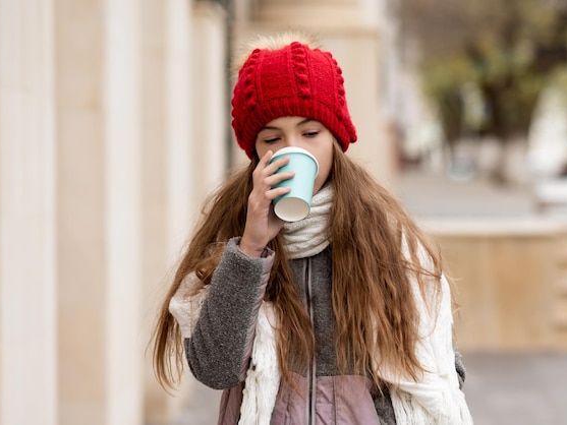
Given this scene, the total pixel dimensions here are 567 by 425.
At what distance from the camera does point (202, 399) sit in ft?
47.8

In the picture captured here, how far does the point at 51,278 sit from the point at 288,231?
10.5 ft

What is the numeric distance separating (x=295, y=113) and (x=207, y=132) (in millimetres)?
12230

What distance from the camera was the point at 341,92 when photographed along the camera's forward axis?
452cm

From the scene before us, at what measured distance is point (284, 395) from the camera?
434 cm

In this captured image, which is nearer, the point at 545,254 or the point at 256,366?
the point at 256,366

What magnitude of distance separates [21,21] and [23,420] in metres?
1.38

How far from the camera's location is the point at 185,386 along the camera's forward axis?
1426cm

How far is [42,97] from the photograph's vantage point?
7284 mm

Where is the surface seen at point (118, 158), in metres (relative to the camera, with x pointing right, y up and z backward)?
(-0.81, 0.27, -9.64)

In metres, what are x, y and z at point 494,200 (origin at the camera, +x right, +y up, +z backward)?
(4.52, 0.25, -42.14)

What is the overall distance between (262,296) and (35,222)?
3.03 metres

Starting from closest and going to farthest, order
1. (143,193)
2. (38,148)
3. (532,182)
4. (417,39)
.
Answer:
(38,148) → (143,193) → (532,182) → (417,39)

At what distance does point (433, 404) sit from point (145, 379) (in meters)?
8.68

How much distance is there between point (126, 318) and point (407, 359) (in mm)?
5822

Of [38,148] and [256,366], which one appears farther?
[38,148]

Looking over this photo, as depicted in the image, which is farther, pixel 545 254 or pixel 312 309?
pixel 545 254

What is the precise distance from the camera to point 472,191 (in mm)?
52516

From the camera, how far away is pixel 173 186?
43.6 ft

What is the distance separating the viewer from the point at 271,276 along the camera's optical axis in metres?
4.43

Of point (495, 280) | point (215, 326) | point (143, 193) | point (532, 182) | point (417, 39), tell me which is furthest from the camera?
point (417, 39)

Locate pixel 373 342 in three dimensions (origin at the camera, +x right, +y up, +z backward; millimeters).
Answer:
(199, -289, -4372)

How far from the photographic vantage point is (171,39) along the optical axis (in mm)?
13091
